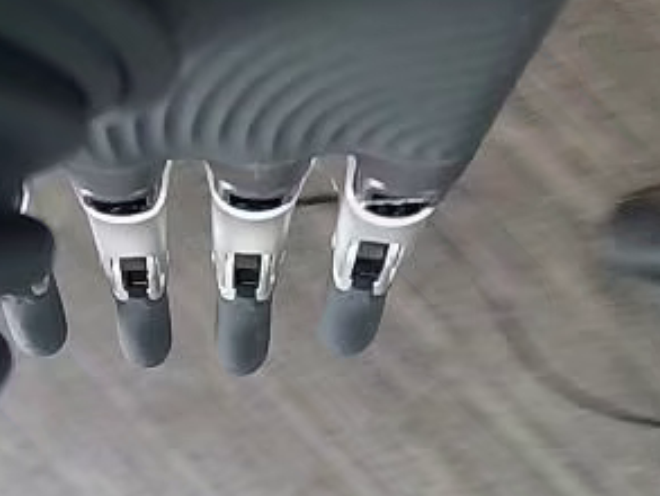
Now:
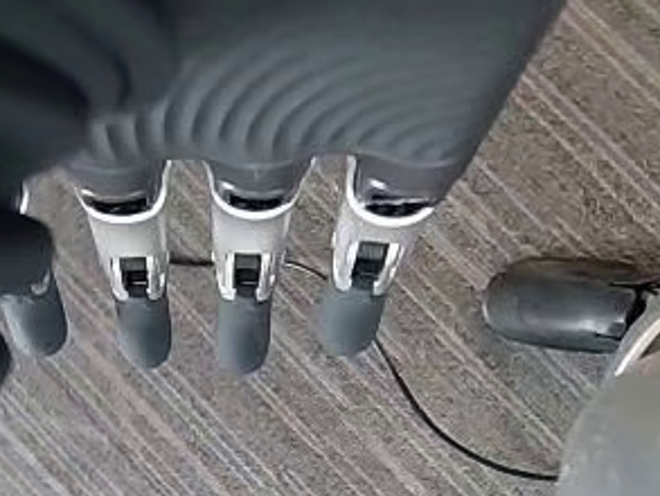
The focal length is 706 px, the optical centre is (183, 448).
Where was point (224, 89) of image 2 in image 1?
on the gripper
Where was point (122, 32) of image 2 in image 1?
on the gripper
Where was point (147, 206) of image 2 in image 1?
on the gripper
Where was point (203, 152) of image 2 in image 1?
on the gripper
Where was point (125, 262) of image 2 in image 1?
on the gripper
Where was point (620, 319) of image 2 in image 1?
out of view
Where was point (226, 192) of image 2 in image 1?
on the gripper
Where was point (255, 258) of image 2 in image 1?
on the gripper
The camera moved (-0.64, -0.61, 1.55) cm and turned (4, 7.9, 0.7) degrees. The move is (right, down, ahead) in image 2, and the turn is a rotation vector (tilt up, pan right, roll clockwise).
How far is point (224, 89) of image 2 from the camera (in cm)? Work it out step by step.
In image 1: it moves with the camera, so can't triangulate
Depth ≈ 7.7 cm
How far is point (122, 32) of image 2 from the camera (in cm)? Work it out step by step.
In image 1: it moves with the camera, so can't triangulate
Depth ≈ 6.2 cm
